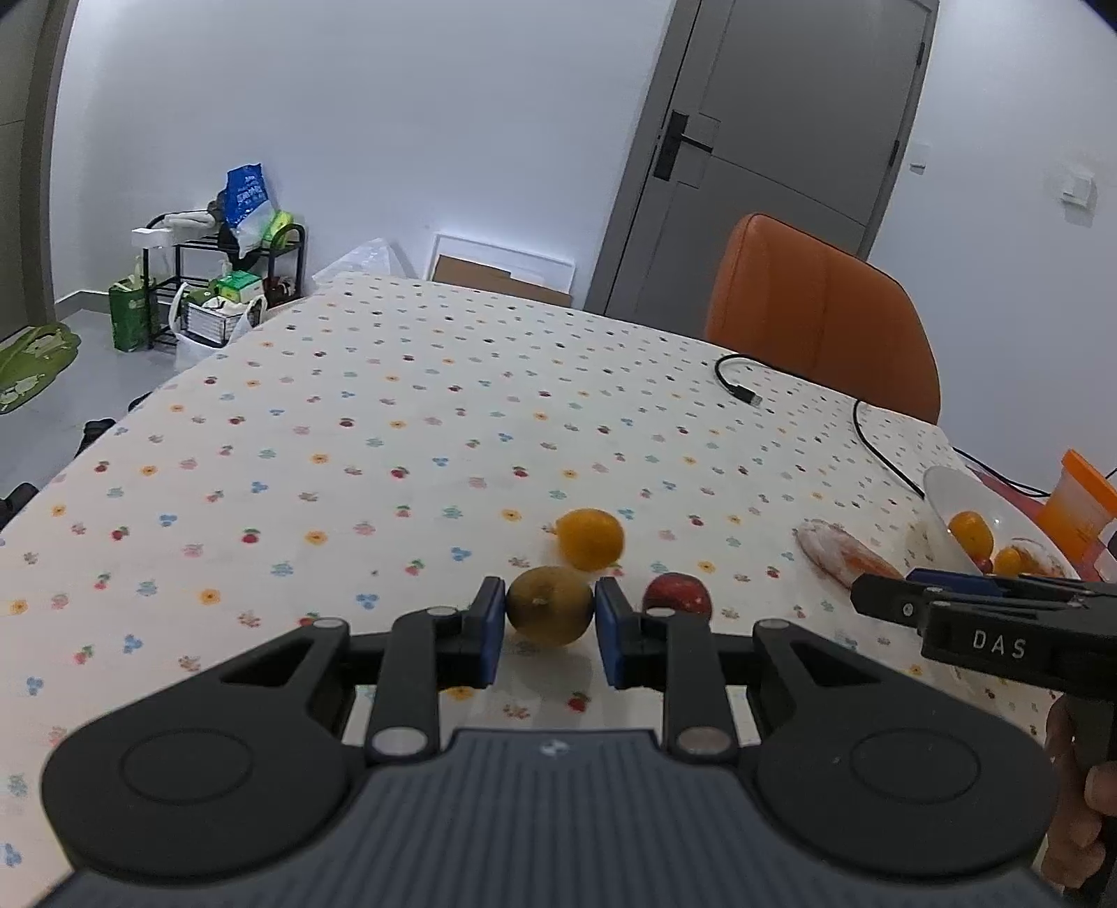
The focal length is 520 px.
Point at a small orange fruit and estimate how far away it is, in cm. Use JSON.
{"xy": [591, 537], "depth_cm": 19.6}
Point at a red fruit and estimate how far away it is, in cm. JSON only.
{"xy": [672, 591], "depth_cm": 17.5}
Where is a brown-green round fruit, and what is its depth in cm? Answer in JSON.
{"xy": [549, 603], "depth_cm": 14.4}
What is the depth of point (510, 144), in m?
1.375
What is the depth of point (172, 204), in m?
1.407
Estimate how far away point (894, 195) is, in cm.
130.4
